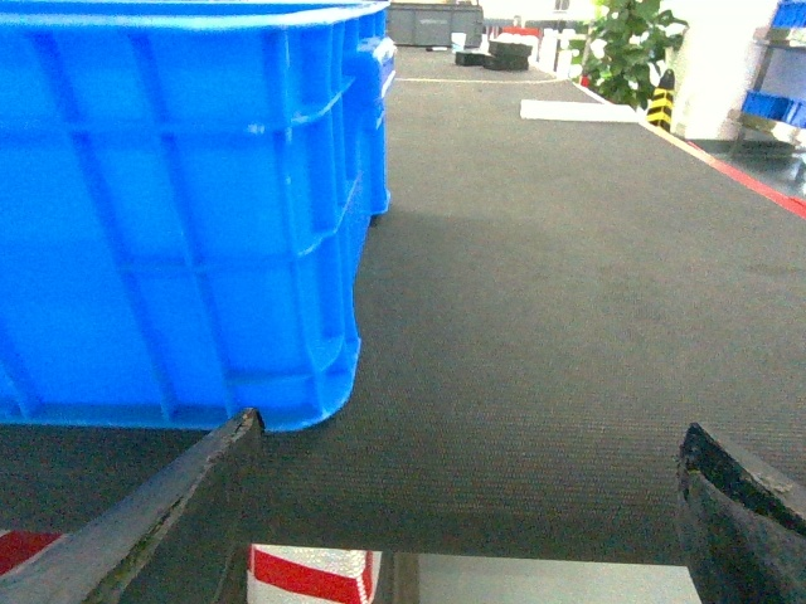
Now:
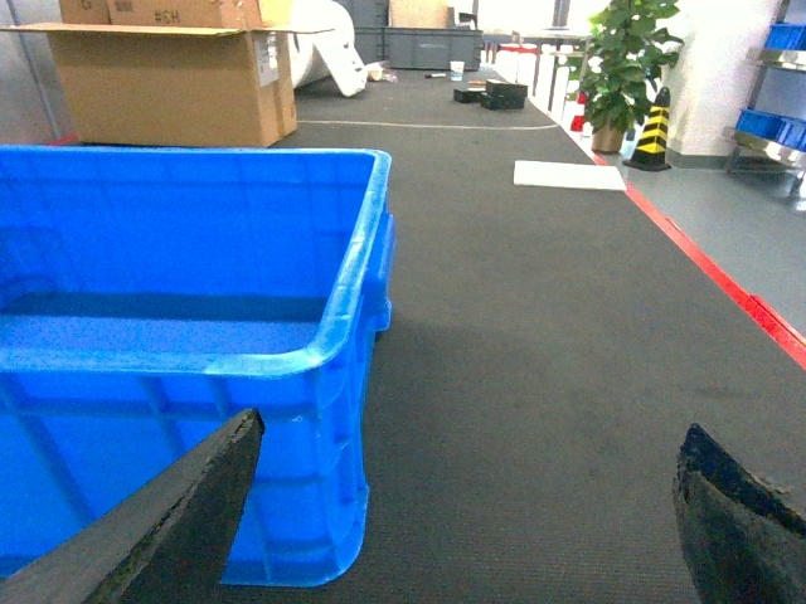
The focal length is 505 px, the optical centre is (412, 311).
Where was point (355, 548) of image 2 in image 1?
[343, 393]
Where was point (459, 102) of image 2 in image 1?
[460, 65]
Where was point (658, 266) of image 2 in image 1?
[682, 177]
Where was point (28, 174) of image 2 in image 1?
out of view
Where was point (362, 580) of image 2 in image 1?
[348, 430]
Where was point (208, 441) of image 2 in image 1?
on the gripper
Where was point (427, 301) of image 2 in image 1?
[429, 199]
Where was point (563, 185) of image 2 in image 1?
[573, 119]
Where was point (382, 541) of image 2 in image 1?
[374, 393]
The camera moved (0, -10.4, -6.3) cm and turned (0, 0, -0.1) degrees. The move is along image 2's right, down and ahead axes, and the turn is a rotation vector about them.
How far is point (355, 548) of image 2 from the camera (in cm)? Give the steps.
Same point in image 1: (343, 393)
Lens distortion: small
Without the rotation = (343, 393) rotated by (0, 0, 0.1) degrees = (343, 393)
Parallax in y = 393 − 548 = -155 px
Pixels from centre = 393 − 311 = 82 px
Depth = (focal length × move down − pixels from centre × move ahead) ÷ parallax = (505 × (-10.4) − 82 × (-6.3)) ÷ (-155) = (-5252 − (-516.6)) ÷ (-155) = -4735.4 ÷ (-155) = 30.6 cm
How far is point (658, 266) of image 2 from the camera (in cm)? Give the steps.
Same point in image 1: (682, 177)
Lens distortion: small
Without the rotation = (682, 177) rotated by (0, 0, 0.1) degrees = (682, 177)
Parallax in y = 177 − 266 = -89 px
Pixels from centre = 177 − 311 = -134 px
Depth = (focal length × move down − pixels from centre × move ahead) ÷ parallax = (505 × (-10.4) − (-134) × (-6.3)) ÷ (-89) = (-5252 − 844.2) ÷ (-89) = -6096.2 ÷ (-89) = 68.5 cm
